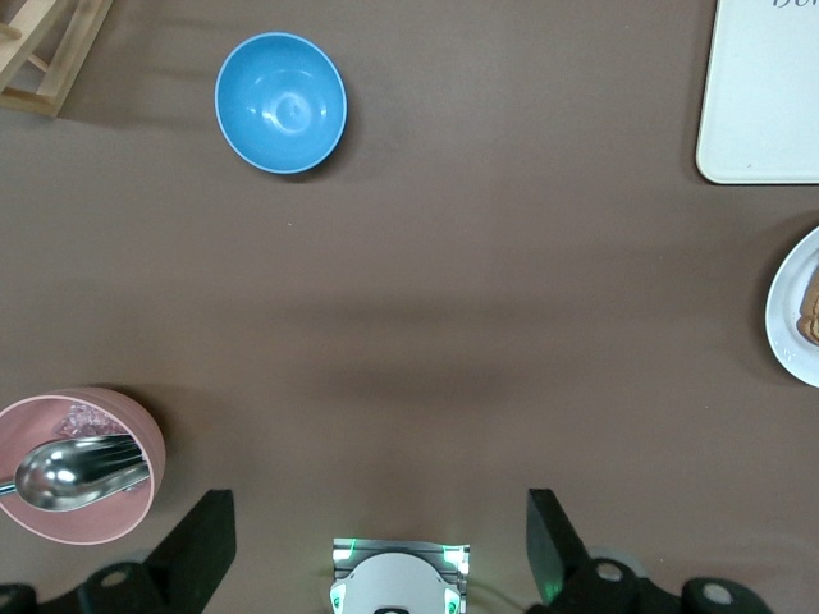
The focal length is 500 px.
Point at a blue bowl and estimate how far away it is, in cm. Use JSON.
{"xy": [279, 88], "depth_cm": 52.7}
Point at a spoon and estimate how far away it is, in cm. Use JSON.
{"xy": [67, 473], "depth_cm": 59.4}
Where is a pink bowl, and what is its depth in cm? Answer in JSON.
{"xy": [30, 421], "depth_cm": 59.1}
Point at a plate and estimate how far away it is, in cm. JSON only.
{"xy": [797, 354], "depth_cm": 60.5}
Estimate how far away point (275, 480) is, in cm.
67.4
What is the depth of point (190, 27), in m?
0.53
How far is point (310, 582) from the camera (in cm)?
72.0
